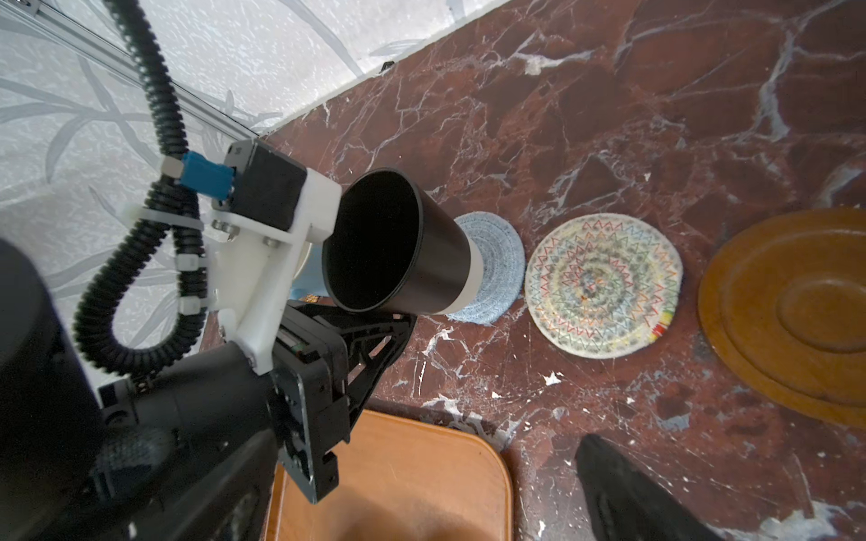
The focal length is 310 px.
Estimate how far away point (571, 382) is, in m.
0.235
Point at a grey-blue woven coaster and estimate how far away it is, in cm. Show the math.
Position in the image: (496, 267)
Edge pixels: (481, 324), (493, 213)
Span in pixels = √((493 - 481)² + (324 - 213)²) = 112 px
True span ≈ 10.2 cm
Distance from the camera = focal length · true span / span in pixels = 310 · 10.2 / 112 = 28.2 cm
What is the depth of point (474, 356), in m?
0.286
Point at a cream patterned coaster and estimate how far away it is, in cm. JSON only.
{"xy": [605, 285], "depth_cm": 23.1}
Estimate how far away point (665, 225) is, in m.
0.223
